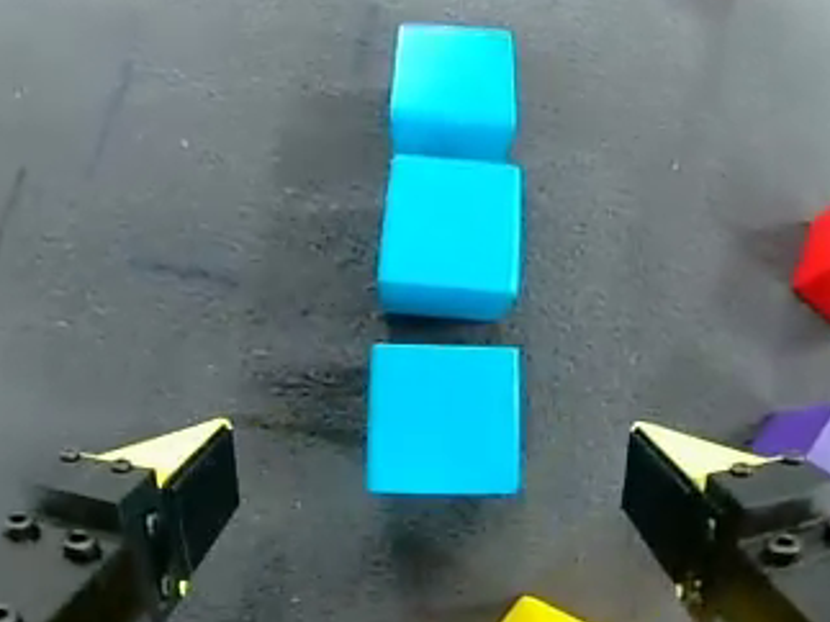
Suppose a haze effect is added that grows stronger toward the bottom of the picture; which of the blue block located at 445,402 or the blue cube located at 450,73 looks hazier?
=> the blue block
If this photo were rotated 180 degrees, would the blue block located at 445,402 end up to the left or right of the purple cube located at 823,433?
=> right
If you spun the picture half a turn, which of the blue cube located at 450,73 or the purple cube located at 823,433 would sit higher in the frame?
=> the purple cube
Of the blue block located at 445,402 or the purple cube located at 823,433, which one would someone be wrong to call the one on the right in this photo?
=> the blue block
